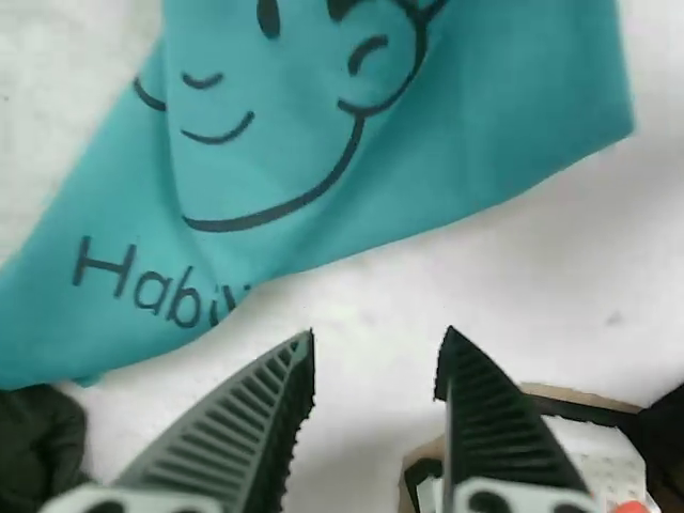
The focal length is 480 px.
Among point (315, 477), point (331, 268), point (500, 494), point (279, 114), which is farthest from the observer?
point (315, 477)

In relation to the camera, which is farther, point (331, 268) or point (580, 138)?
point (331, 268)

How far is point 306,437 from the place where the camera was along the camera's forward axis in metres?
0.217

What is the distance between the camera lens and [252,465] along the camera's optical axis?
0.085 m

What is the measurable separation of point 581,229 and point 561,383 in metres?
0.070

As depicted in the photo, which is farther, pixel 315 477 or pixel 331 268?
pixel 315 477

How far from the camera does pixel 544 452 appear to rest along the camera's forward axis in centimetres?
8.5

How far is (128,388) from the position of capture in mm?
205

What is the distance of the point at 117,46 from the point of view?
15.0cm

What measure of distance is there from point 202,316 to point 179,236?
1.17 inches

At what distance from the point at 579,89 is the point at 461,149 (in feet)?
0.132

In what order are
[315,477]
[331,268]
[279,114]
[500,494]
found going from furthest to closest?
[315,477], [331,268], [279,114], [500,494]

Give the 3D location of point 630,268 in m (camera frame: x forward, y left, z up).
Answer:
(0.183, -0.108, -0.004)

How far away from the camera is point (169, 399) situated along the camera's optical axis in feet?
0.682

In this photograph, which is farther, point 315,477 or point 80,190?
point 315,477

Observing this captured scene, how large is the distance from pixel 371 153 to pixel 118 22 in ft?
0.286

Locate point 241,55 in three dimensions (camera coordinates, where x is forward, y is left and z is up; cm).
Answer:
(14.7, 3.1, 6.1)

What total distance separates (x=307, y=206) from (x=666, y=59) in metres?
0.125

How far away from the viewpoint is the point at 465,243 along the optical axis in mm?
179

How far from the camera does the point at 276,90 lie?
0.151 metres

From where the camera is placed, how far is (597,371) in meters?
0.202

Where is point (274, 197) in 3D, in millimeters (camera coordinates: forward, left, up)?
(164, 23, 20)

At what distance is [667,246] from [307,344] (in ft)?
0.472
